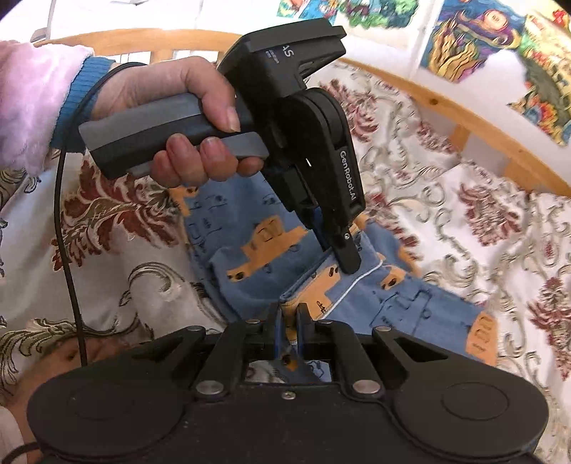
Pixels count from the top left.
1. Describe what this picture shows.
A hand holds a black device over a blue and tan garment lying on floral-patterned fabric, with black gripper jaws in the foreground.
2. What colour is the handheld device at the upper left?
The handheld device is black.
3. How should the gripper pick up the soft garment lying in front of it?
Pinch a fold of the fabric gently.
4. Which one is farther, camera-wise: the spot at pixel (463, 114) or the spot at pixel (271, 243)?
The spot at pixel (463, 114).
